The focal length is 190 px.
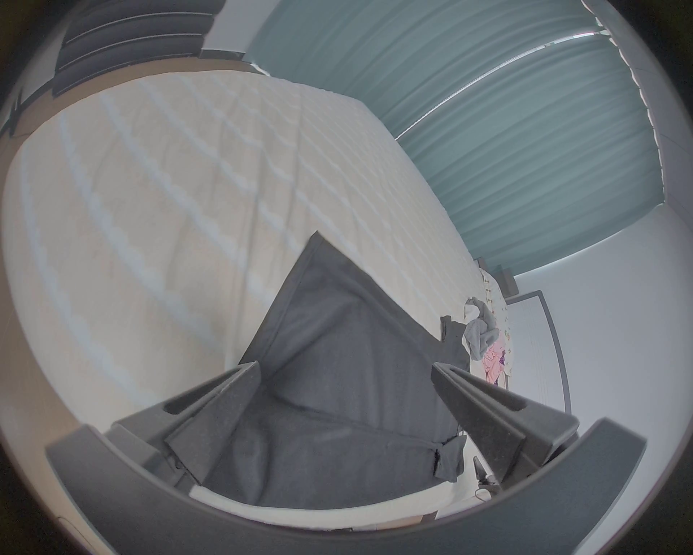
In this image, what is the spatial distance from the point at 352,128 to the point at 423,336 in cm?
69.4

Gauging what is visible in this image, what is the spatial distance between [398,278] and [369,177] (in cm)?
29.0

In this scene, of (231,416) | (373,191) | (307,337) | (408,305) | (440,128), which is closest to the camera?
(231,416)

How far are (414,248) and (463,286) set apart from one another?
0.458 meters

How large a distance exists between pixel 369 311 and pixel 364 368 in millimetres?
84

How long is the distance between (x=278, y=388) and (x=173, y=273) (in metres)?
0.145

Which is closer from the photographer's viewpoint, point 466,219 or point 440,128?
point 440,128

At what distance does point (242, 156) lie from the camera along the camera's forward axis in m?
0.221

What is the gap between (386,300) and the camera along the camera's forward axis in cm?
31.2

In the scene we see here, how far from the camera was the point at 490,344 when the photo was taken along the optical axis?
57.4 centimetres

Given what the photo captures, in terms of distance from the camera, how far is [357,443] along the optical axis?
18.4 cm

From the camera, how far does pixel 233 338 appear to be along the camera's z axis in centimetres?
15.4

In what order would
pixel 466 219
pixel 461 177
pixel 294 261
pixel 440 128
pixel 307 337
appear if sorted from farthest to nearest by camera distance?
1. pixel 466 219
2. pixel 461 177
3. pixel 440 128
4. pixel 294 261
5. pixel 307 337

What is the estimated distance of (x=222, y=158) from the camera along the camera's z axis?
19.8 cm

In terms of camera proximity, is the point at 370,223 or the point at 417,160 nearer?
the point at 370,223

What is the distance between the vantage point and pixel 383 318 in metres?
0.296

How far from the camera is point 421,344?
34.6cm

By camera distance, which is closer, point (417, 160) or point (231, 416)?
point (231, 416)

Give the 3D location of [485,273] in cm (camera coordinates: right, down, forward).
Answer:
(117.8, -3.4, 135.9)

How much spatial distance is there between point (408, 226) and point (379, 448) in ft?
1.722

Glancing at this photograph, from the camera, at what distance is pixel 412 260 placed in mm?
465

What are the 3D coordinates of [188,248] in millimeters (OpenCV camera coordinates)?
(-151, -28, 147)

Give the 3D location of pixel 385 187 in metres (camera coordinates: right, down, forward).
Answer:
(0.116, -0.266, 0.516)
